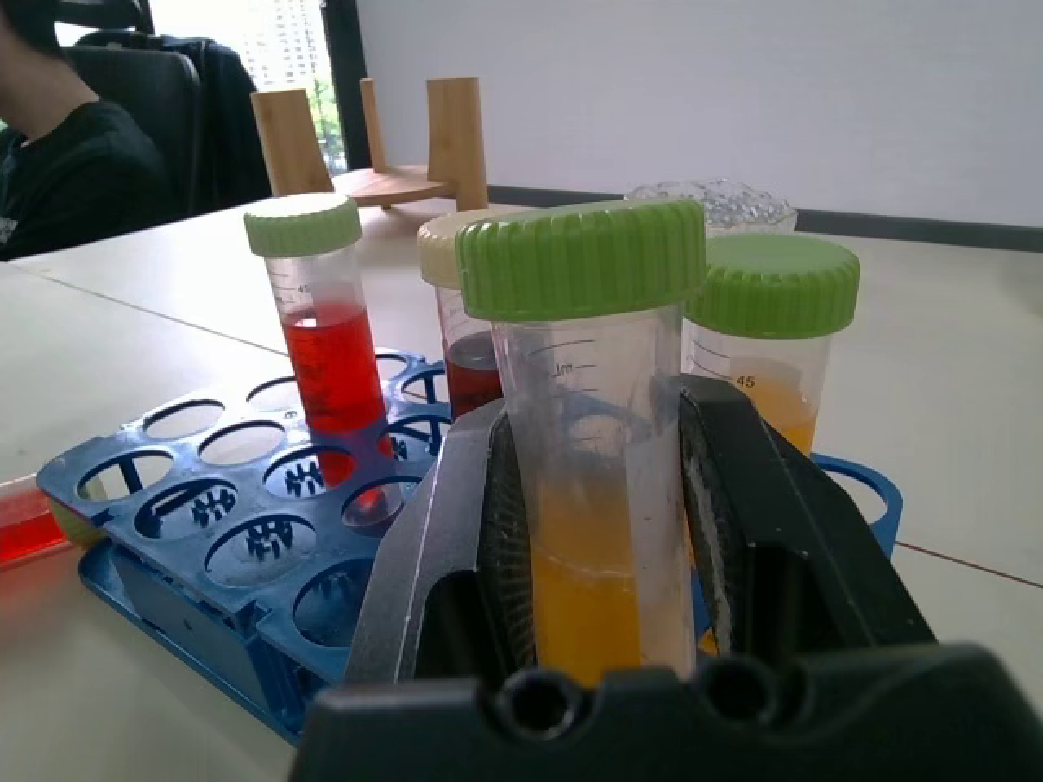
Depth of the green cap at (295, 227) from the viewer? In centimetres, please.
18.2 centimetres
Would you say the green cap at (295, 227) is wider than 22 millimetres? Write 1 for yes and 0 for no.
1
